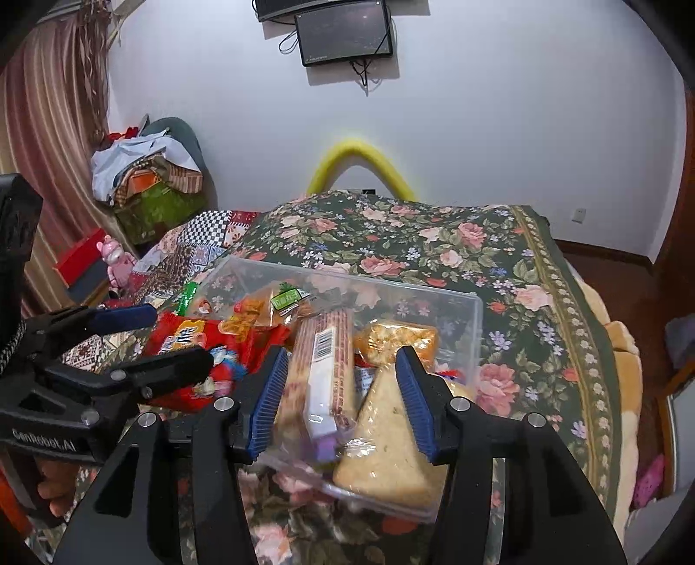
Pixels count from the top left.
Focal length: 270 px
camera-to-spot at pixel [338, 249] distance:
39.9 cm
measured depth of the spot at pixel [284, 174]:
133.1 cm
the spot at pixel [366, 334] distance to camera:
18.5 cm
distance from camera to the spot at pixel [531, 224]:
37.0 cm
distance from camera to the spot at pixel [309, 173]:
130.1 cm
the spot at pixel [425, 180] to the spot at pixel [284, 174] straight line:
73.3 cm
